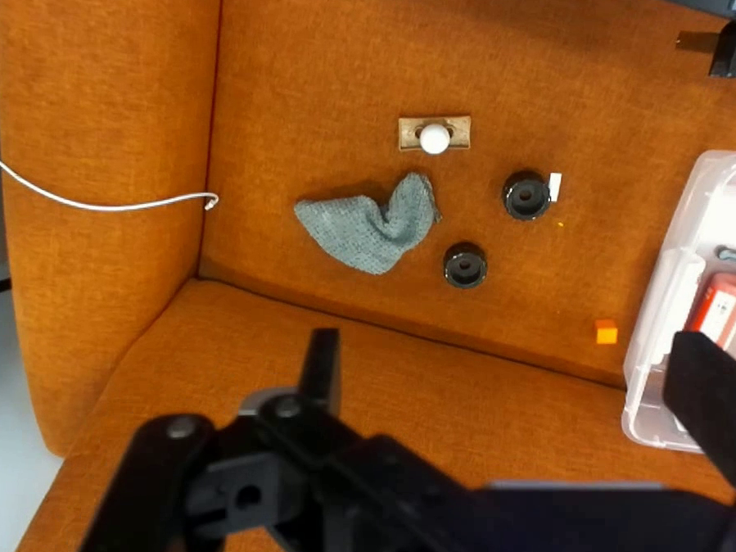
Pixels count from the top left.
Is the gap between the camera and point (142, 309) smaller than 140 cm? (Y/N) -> Y
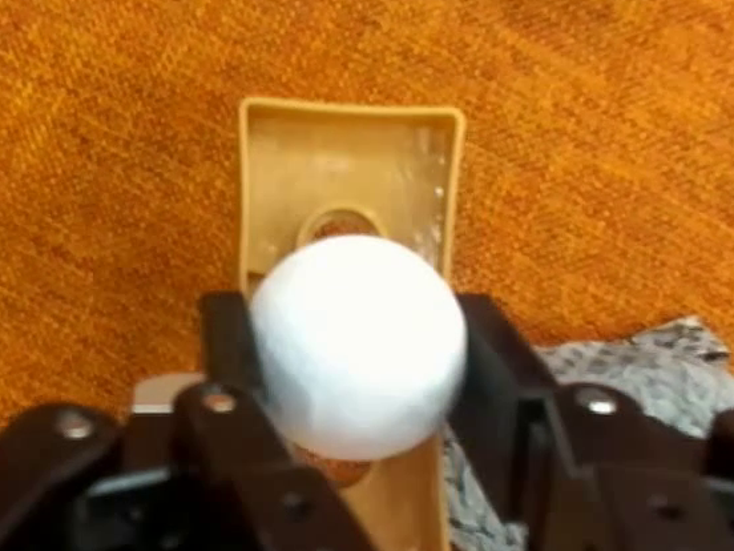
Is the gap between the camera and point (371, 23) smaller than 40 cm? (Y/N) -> Y
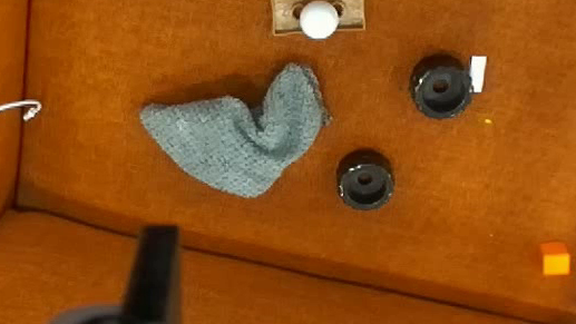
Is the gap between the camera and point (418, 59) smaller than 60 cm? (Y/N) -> N
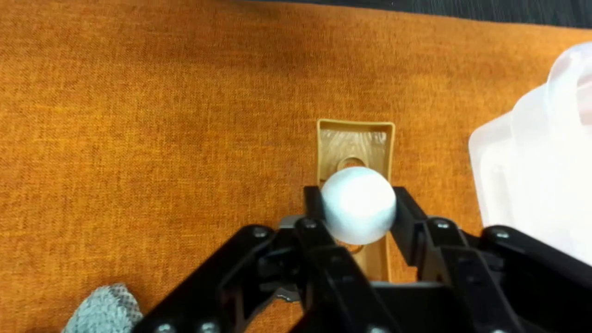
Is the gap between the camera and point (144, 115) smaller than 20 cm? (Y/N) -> N
